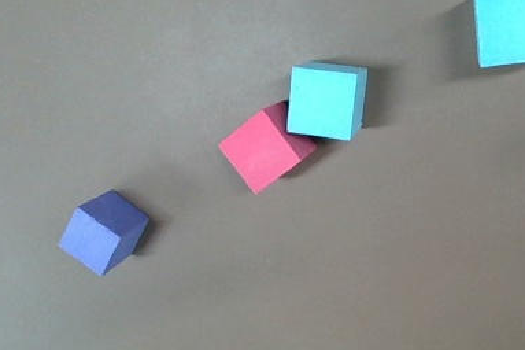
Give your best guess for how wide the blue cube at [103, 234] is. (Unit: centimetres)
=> 7.6 cm, roughly.
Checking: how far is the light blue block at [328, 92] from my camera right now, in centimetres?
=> It's roughly 46.6 cm from the lens.
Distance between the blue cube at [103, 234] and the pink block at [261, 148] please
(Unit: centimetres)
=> Roughly 21.1 cm.
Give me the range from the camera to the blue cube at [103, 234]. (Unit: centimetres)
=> Close to 56.9 cm.
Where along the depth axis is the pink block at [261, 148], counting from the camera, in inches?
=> 19.6 in from the camera.
